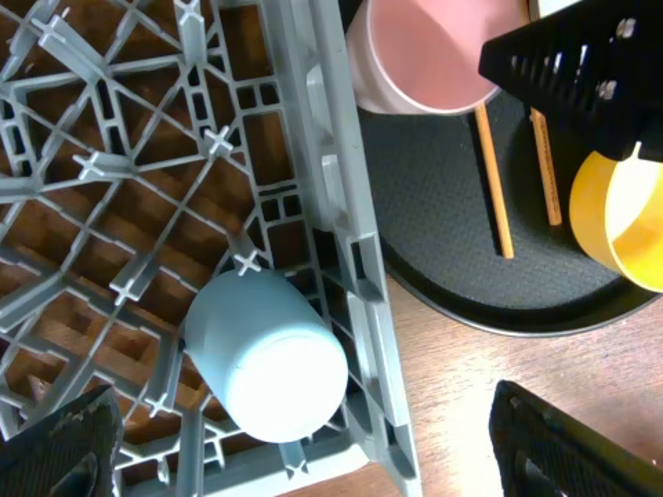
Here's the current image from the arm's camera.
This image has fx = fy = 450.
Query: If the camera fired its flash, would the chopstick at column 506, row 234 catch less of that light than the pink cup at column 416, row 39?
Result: yes
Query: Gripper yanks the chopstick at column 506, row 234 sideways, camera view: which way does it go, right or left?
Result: left
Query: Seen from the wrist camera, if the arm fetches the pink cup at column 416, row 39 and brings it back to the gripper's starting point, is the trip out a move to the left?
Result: no
